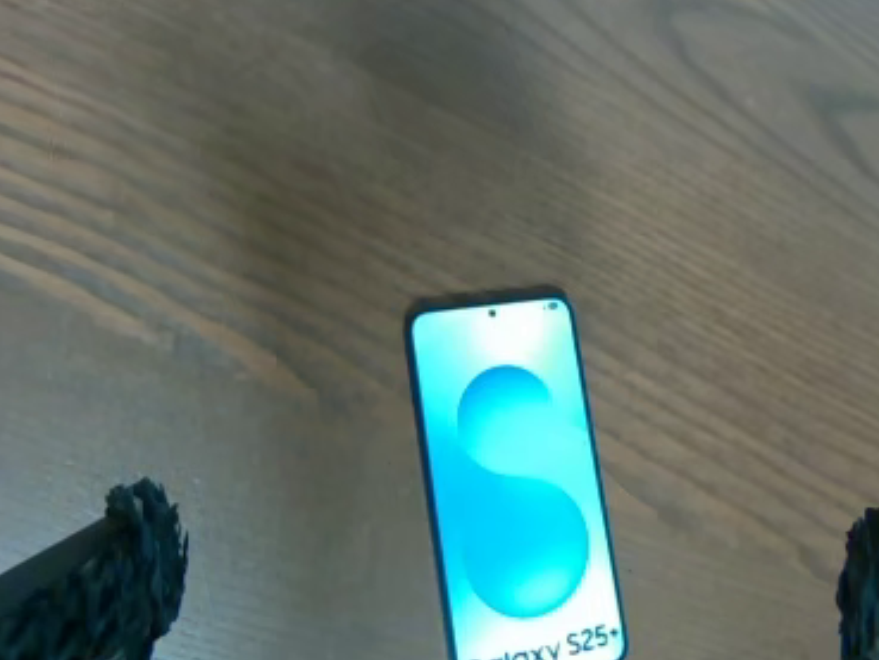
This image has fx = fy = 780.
lateral/vertical alignment correction for the phone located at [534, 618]
Options: right 1.0 centimetres, up 18.5 centimetres | right 1.0 centimetres, down 18.5 centimetres
right 1.0 centimetres, down 18.5 centimetres
How far in front of the end effector tip, along its axis, is the phone?
Options: 29.2 centimetres | 14.9 centimetres
14.9 centimetres
